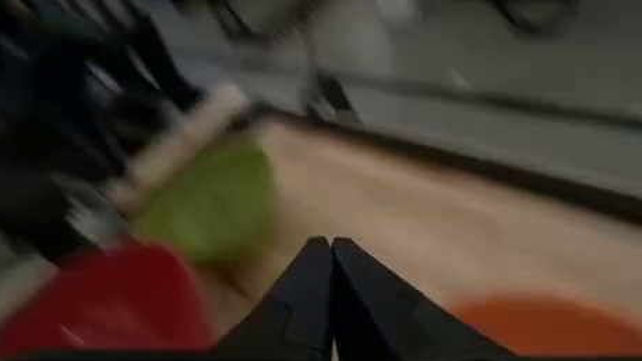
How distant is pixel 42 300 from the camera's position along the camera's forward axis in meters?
0.435

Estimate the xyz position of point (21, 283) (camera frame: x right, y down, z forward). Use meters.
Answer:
(-0.443, 0.153, 0.636)

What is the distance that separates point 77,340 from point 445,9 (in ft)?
8.709

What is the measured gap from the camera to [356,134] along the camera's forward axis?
0.615 meters

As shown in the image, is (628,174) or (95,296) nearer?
(95,296)

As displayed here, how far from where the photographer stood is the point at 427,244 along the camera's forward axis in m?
0.448

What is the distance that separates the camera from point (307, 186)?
0.576 metres

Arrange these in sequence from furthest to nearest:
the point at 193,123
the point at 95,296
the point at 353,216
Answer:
the point at 193,123 > the point at 353,216 > the point at 95,296

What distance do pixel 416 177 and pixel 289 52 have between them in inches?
103.36

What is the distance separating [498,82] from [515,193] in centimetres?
172.0

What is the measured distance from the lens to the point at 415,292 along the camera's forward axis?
0.074 meters

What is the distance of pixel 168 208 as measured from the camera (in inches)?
21.50

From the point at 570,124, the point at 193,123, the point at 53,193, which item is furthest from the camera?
the point at 570,124

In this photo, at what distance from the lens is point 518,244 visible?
41.3 cm

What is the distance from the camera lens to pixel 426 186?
1.648ft

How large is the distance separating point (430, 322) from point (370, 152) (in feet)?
1.690

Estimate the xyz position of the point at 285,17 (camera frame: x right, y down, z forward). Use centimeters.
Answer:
(-27.4, -124.4, 341.5)

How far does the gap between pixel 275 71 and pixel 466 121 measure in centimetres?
137.1

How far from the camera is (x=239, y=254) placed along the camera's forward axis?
20.02 inches

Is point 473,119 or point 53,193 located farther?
point 473,119

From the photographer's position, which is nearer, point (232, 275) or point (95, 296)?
point (95, 296)

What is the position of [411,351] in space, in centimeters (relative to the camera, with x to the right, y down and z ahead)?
(1.1, 2.2, 5.9)

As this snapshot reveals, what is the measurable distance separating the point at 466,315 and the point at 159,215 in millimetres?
376
